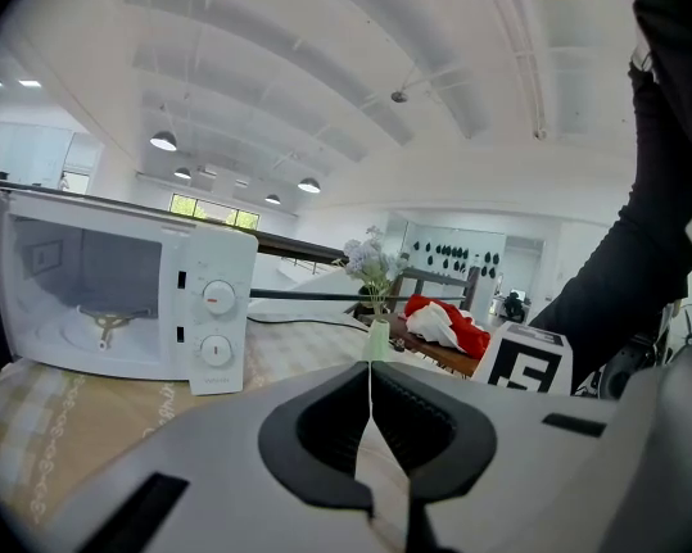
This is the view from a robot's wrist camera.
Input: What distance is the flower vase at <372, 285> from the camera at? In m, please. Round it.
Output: 0.4m
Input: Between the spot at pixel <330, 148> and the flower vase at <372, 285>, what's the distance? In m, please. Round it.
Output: 4.7m
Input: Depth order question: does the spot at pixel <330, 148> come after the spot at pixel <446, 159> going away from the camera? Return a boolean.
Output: True
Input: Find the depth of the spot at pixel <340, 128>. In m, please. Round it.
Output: 3.5m
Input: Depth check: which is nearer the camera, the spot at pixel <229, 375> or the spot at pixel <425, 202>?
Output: The spot at pixel <229, 375>
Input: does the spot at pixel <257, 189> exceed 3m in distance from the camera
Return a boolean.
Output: True
